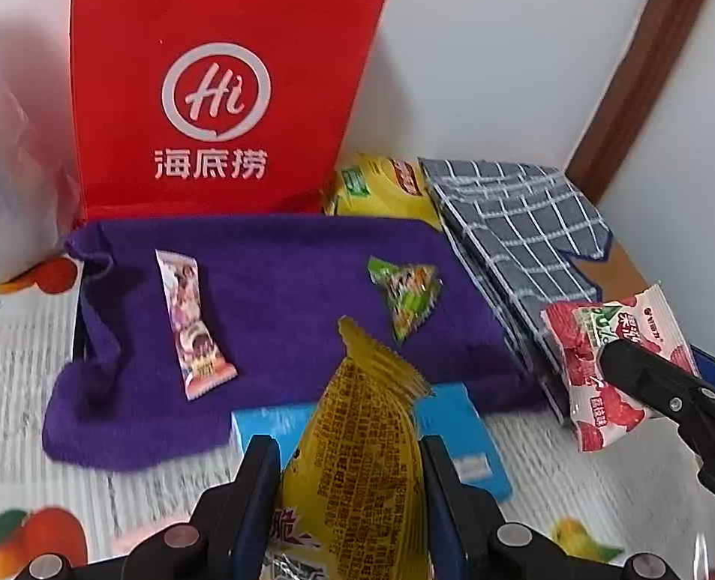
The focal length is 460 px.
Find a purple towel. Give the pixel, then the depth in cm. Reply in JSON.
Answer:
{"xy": [278, 291], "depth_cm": 39.5}

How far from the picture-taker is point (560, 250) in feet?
1.729

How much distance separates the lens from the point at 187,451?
26.3 centimetres

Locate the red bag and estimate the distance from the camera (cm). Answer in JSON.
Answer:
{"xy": [218, 88], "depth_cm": 31.9}

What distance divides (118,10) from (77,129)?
10.1cm

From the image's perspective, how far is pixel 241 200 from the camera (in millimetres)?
398

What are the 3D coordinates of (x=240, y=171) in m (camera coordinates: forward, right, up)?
(0.378, -0.099, 0.103)

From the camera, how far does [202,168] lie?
364 mm

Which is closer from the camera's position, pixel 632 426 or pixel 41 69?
pixel 632 426

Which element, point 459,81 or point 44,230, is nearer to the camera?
point 44,230

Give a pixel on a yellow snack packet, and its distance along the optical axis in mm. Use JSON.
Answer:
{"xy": [360, 485], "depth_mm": 96}

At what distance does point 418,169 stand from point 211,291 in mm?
295

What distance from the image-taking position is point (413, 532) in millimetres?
95

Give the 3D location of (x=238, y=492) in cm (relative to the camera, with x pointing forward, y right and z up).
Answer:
(8.5, -2.4, -4.1)

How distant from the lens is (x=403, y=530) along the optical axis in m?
0.094

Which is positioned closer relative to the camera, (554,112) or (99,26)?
(99,26)

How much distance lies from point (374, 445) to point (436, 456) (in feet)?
0.052

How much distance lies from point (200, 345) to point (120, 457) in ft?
0.324

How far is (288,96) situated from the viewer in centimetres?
34.1

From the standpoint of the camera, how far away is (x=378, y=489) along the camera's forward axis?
0.096m
